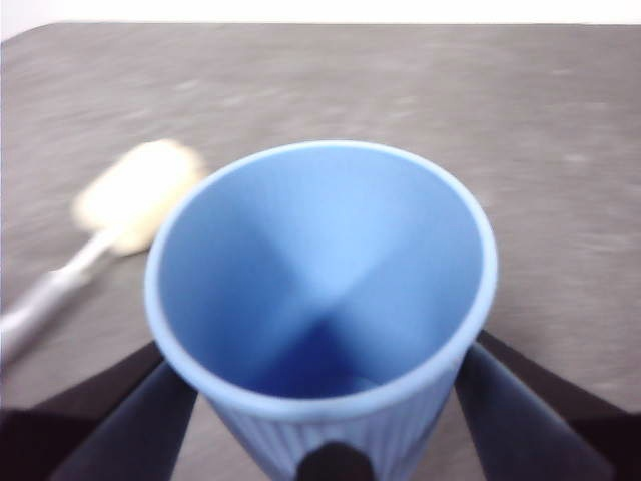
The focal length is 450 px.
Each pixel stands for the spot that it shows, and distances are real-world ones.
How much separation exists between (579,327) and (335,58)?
1.385 feet

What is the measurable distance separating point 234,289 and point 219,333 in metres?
0.013

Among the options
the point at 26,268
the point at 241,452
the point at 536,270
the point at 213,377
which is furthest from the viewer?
the point at 26,268

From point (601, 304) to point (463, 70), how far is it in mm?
314

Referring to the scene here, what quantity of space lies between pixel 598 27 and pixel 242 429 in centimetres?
61.2

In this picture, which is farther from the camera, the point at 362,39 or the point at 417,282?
the point at 362,39

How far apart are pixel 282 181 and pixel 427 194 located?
0.040 meters

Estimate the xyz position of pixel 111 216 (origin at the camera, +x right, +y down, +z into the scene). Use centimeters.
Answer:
(-14.7, -1.5, 30.8)

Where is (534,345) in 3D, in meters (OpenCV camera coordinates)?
(0.107, 0.055, 0.236)

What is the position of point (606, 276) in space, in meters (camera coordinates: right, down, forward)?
(0.161, 0.022, 0.264)

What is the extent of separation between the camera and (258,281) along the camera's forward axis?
5.41 inches

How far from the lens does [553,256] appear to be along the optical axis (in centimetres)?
27.9

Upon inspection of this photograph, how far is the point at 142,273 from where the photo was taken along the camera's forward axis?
312 mm

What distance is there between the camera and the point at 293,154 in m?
0.122

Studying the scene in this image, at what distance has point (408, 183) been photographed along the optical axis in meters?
0.116

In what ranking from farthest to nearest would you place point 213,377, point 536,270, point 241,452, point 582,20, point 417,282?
1. point 582,20
2. point 536,270
3. point 241,452
4. point 417,282
5. point 213,377

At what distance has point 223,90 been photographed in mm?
514

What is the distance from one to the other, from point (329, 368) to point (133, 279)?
0.637ft

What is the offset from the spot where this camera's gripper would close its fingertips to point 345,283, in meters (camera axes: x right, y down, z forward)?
(0.006, -0.011, 0.015)

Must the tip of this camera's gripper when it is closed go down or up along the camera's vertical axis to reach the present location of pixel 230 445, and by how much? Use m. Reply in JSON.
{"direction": "down", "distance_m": 0.073}

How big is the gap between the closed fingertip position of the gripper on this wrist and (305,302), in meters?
0.021

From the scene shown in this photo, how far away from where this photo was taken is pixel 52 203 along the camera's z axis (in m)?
0.385

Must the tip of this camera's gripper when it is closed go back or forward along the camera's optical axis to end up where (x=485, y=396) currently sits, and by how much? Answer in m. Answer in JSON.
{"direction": "back", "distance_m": 0.027}

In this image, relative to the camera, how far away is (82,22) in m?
0.776

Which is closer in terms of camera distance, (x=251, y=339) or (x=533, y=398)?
(x=533, y=398)

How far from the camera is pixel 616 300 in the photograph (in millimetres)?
251

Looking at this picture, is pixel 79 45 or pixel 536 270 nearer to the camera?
pixel 536 270
